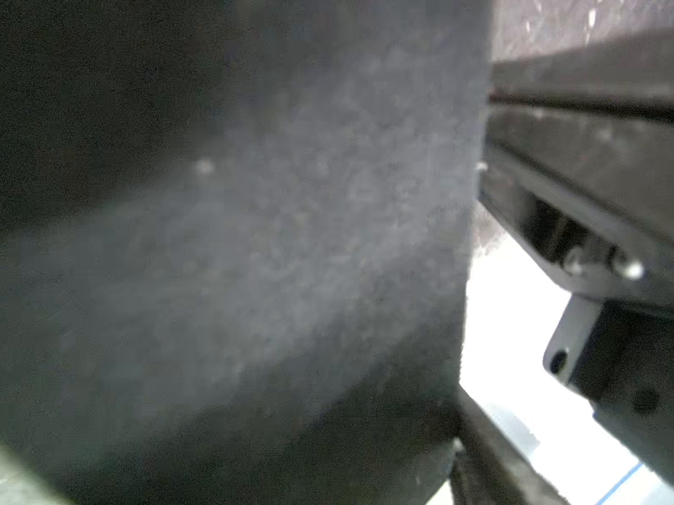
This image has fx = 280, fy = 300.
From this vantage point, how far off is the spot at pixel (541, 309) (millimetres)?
About 146 mm.
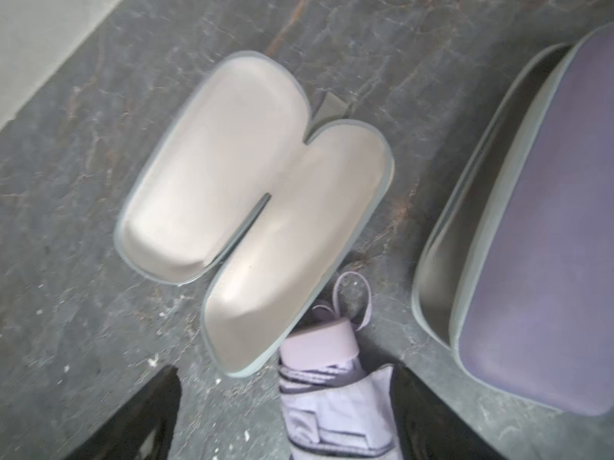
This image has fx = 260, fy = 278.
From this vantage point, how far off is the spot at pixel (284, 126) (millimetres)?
About 182 mm.
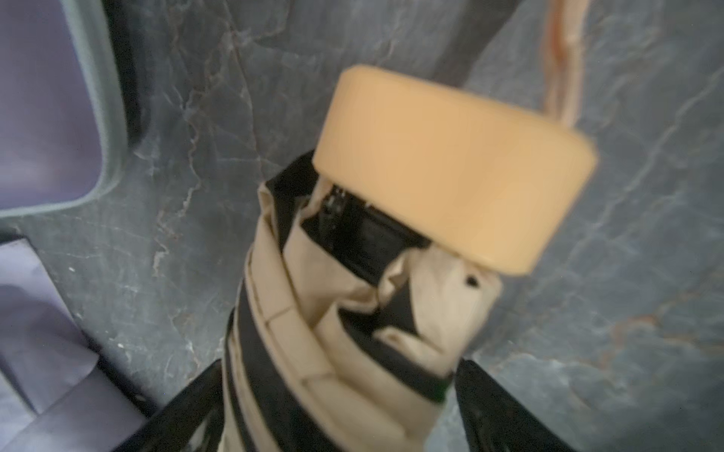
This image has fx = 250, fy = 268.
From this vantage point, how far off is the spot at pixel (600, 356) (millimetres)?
About 97 mm.
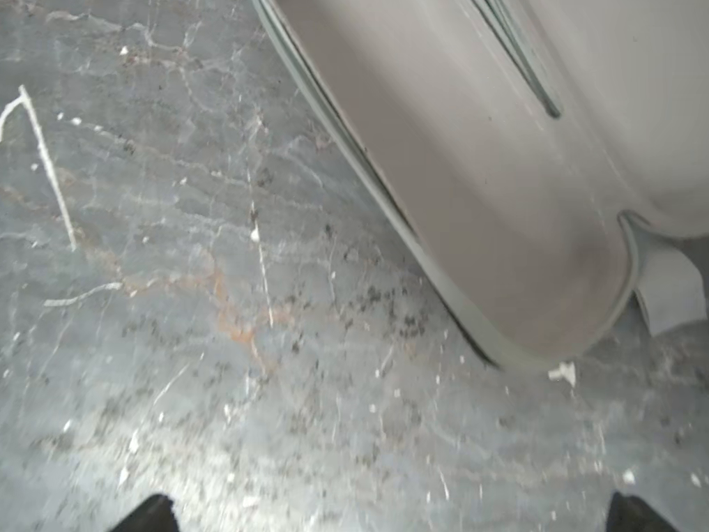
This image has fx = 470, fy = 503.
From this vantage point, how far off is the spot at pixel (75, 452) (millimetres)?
About 204 mm.
